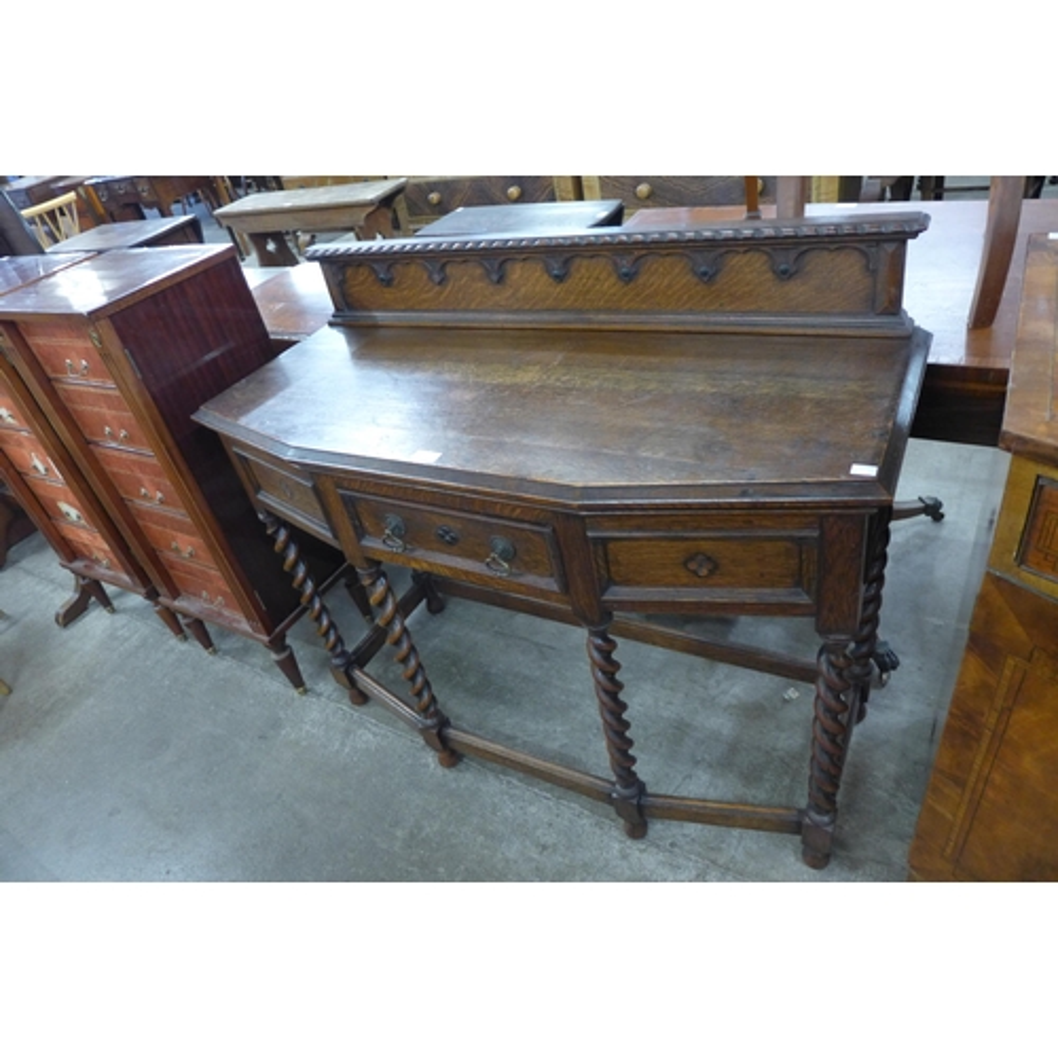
As for the drawer at 458,542 and the wooden table in background at 312,216, the farther away is the wooden table in background.
The estimated distance from the carved moulding at 635,274 to the drawer at 458,542 is 0.60 meters.
A ruler laid along the drawer at 458,542 would read about 0.38 meters.
The carved moulding at 635,274 sits 1.81 meters from the camera.
Lengthwise, the carved moulding at 635,274 comes in at around 1.05 meters.
